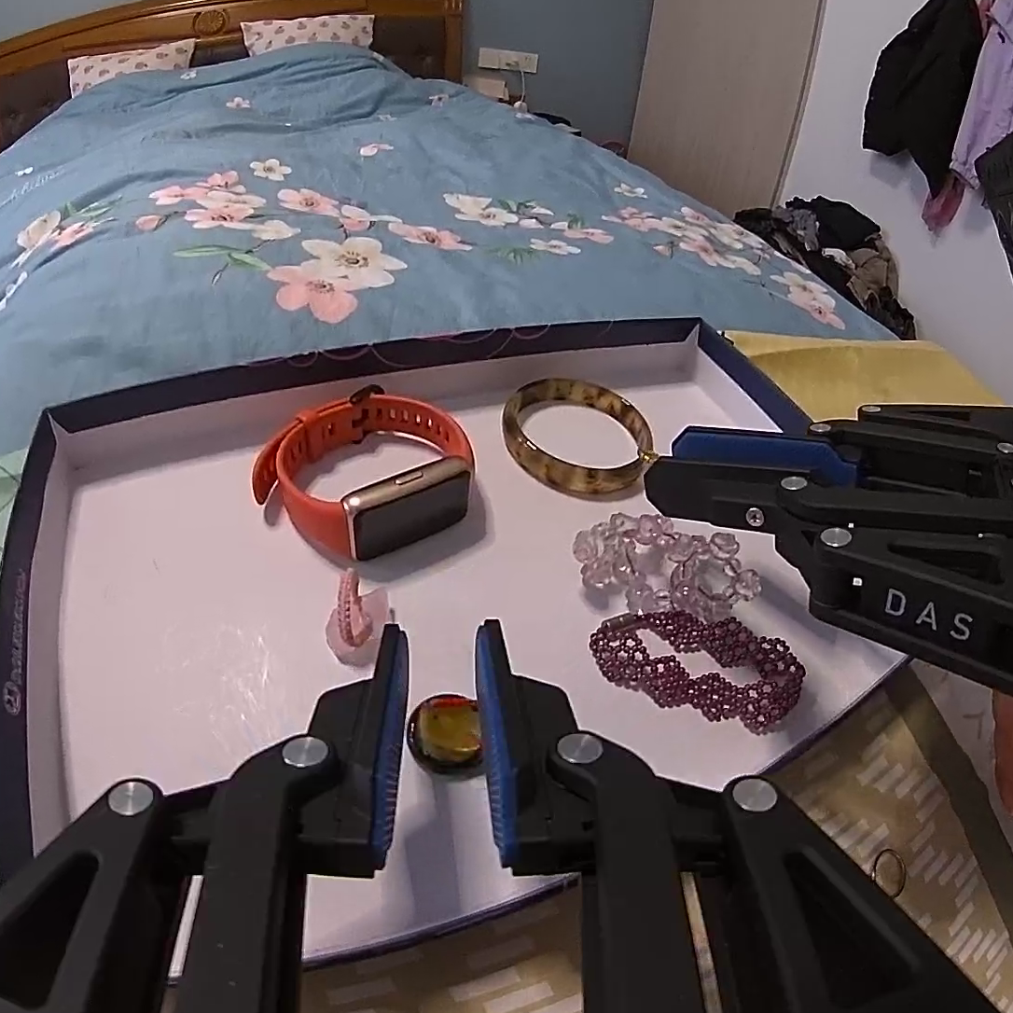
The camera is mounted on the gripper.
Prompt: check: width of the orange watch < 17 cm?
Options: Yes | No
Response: Yes

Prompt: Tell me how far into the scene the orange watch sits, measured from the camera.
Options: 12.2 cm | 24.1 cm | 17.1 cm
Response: 17.1 cm

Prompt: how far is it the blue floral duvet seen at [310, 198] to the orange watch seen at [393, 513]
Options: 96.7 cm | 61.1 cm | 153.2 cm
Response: 61.1 cm

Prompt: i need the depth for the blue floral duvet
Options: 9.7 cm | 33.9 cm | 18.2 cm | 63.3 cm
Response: 63.3 cm

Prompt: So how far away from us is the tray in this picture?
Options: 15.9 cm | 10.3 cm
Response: 15.9 cm

